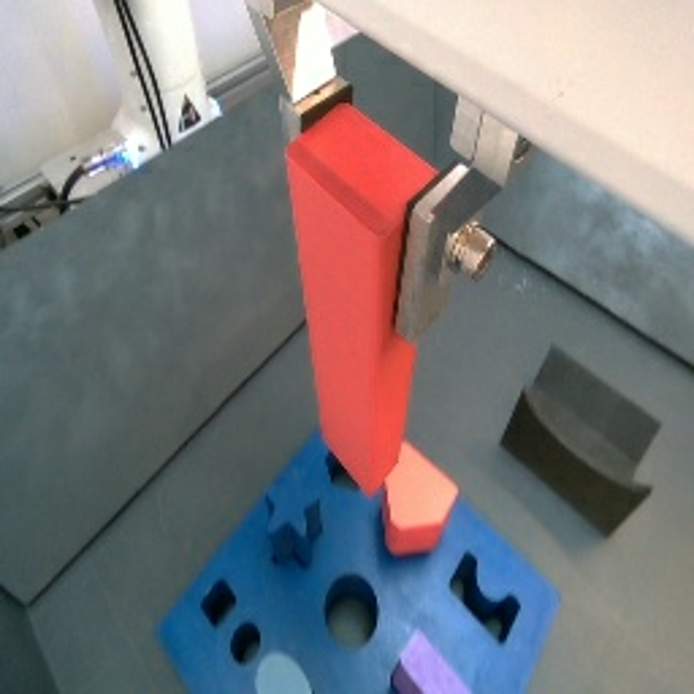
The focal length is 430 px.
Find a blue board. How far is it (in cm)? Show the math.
Position in the image: (475, 597)
Edges: (210, 563), (529, 563)
Size in the image = 529 - 210 = 319 px
Actual size ≈ 26.6 cm
Depth = focal length * actual size / size in the image = 430 * 26.6 / 319 = 35.9 cm
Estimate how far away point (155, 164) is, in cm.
44.4
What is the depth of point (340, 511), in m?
0.37
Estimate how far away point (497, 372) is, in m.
0.51
